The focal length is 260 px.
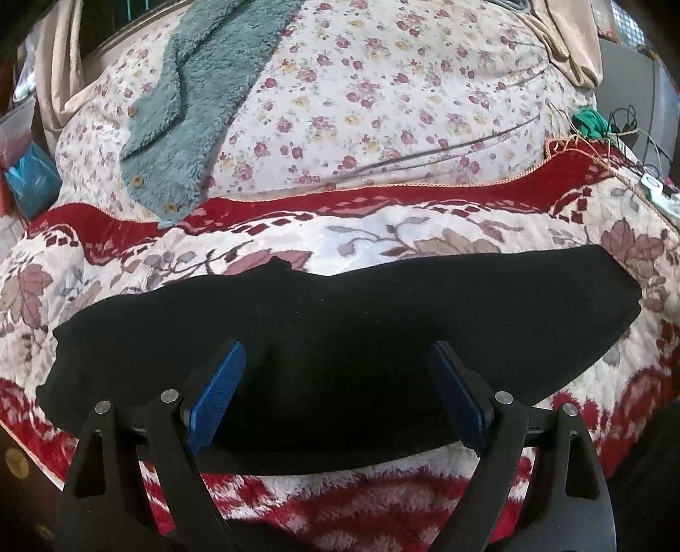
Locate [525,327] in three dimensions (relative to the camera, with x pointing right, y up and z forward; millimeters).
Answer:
(138, -37, 153)

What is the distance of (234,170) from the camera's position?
0.420 m

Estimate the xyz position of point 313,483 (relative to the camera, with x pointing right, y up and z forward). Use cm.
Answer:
(-1.3, -11.6, 11.3)

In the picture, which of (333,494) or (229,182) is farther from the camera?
(229,182)

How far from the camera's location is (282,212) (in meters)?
0.362

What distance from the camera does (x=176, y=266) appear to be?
0.270 m

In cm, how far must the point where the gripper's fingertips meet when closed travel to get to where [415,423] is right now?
6.1

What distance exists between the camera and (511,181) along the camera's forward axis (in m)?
0.419

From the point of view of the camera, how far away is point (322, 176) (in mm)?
429

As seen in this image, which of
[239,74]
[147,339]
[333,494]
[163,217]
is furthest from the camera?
[163,217]

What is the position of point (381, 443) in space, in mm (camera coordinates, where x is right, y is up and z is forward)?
(22, -85, 113)

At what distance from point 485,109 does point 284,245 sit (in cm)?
49.4

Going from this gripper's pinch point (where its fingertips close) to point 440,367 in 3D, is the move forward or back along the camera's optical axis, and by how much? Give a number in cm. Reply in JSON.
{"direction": "back", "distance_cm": 3.4}

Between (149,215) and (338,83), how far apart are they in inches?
18.41

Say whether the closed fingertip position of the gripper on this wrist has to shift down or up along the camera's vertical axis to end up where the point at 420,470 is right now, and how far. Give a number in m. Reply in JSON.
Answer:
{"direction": "down", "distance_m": 0.076}

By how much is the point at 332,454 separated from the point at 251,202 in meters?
0.419

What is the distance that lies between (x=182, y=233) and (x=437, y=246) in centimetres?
32.6

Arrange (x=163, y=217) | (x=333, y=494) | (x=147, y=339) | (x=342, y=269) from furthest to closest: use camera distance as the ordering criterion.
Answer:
(x=163, y=217) → (x=342, y=269) → (x=147, y=339) → (x=333, y=494)

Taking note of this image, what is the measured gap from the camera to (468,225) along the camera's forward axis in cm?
29.0

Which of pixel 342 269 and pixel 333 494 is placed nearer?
pixel 333 494

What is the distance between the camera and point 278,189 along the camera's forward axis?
0.437 meters

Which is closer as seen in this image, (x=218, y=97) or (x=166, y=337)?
(x=166, y=337)

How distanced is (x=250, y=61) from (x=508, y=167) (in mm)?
554

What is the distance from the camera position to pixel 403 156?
0.411 metres

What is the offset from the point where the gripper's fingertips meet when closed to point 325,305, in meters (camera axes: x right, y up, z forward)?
(-0.007, 0.017, 0.032)

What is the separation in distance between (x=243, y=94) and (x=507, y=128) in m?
0.531

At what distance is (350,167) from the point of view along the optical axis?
42.1 centimetres
